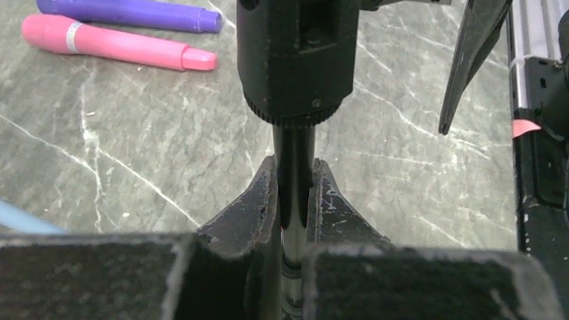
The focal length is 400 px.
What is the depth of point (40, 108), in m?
0.435
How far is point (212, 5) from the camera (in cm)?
55.2
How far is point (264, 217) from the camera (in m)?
0.089
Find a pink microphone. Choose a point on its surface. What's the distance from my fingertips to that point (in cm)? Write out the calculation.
Where the fingertips would meet: pixel (302, 167), depth: about 14.9 cm
Pink microphone: pixel (56, 34), depth: about 45.8 cm
Ahead = object depth - fingertip depth = 45.8 - 14.9 = 30.9 cm
Right of the fingertips: about -30.1 cm
Down from the fingertips: about -11.9 cm
Straight-line distance = sqrt(ahead^2 + right^2 + down^2) = sqrt(30.9^2 + (-30.1)^2 + (-11.9)^2) = 44.7 cm
